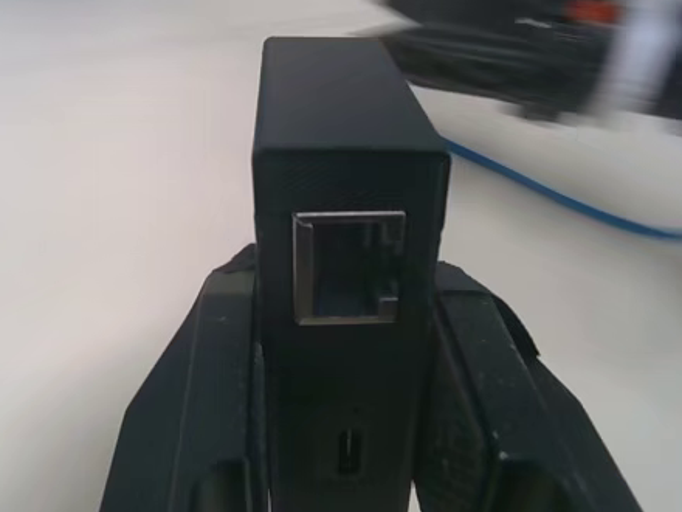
Q1. In this picture, how far from the camera is the box at [351, 311] (centimetres)? No need to be exact. Return JSON.
A1. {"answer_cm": 7}

Q2. depth of the spot at [335, 140]
Give it in centimetres. No need to be exact. Return JSON.
A2. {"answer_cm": 7}

Q3. Camera-to-spot at [330, 98] range (centimetres)? No need to be exact. Return JSON.
A3. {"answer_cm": 8}

Q4. Tell me the distance between the spot at [603, 456] and the spot at [651, 28]. Give it in centimetres. No need to be exact. Return JSON.
A4. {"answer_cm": 20}

Q5. I want to know how far the spot at [651, 28] is from the camera. Give it in centimetres. No need to be exact. Return JSON.
A5. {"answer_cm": 22}

